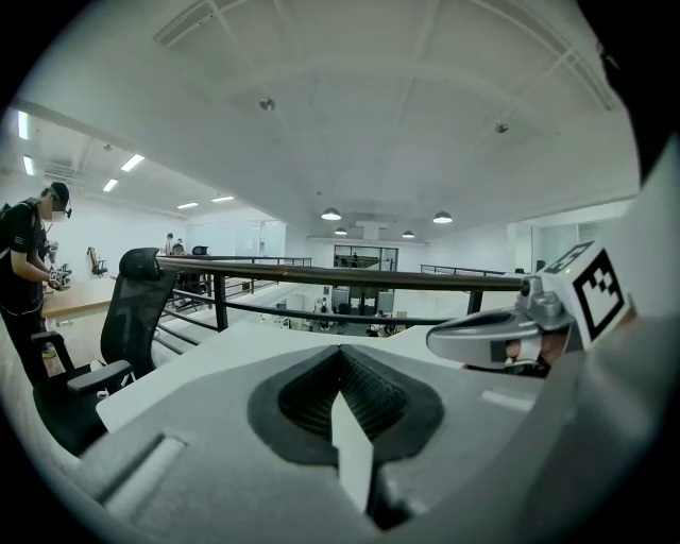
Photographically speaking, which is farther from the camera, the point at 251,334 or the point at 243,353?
the point at 251,334

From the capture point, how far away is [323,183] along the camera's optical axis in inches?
176.80

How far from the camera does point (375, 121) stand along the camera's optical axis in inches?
94.22

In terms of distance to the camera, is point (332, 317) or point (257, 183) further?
point (257, 183)

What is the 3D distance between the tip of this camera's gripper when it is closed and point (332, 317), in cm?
66.5

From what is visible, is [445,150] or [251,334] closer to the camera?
[251,334]

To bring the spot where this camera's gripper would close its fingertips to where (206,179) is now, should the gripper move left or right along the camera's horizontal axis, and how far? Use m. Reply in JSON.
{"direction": "left", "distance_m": 2.085}

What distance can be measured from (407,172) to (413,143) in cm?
98.9

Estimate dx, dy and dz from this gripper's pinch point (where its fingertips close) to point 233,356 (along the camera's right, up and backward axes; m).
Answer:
(-0.321, -0.205, -0.277)

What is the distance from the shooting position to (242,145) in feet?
7.02

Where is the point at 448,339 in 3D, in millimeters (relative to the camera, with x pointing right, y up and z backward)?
(99, -64, -122)

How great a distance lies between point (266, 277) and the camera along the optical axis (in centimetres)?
73.8

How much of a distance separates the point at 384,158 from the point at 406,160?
22.26 inches

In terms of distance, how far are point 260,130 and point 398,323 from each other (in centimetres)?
367.4

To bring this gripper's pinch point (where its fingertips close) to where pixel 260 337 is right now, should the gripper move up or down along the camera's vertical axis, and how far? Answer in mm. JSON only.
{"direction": "down", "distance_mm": 197}

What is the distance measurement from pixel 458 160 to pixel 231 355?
194.90 inches

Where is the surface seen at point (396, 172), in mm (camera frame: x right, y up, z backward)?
(1557, 2630, -3839)

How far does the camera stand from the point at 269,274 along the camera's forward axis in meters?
0.73

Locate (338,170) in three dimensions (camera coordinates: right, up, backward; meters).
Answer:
(-0.032, 2.673, -3.935)

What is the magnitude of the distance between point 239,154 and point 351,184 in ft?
10.52

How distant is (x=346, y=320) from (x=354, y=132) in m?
3.64

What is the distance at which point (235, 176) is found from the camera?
238.9 cm

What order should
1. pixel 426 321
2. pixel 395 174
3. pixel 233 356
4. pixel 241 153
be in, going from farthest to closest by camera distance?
pixel 395 174 → pixel 241 153 → pixel 426 321 → pixel 233 356

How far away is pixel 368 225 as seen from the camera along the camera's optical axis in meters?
6.62

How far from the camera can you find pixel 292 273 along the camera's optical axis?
722 millimetres

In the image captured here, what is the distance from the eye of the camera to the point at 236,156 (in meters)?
2.17

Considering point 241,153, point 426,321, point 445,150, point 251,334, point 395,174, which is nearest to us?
point 251,334
